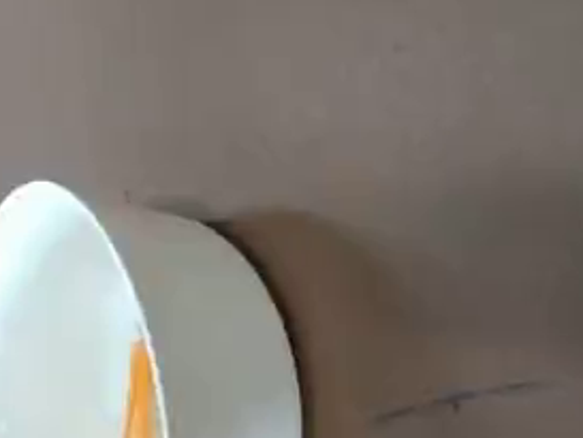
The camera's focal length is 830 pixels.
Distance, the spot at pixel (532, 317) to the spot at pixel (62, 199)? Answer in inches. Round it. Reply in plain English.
About 4 in, straight-line.
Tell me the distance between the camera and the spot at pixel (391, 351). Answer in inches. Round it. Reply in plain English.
It's 7 in away.
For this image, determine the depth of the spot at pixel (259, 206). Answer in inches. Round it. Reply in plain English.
Its depth is about 8 in.
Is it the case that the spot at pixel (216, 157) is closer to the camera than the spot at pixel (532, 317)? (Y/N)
N.
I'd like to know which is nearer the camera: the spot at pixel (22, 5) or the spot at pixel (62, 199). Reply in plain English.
The spot at pixel (62, 199) sits closer.
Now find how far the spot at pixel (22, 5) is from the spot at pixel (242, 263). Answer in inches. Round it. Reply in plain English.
My estimate is 7 in.
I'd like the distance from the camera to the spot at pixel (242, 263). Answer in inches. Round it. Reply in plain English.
Close to 8 in.
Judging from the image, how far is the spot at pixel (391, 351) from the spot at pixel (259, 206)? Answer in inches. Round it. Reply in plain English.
Around 2 in.
